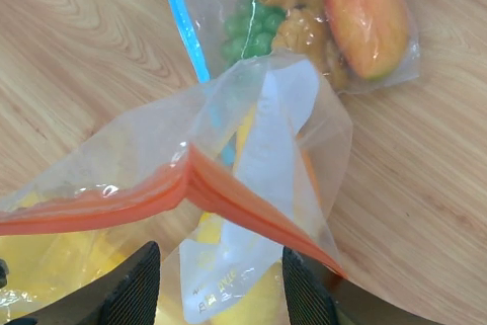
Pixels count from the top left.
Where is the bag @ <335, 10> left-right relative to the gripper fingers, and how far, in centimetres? That's 8.4 cm to the right.
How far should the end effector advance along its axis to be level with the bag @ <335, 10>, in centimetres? About 21.2 cm, forward only.
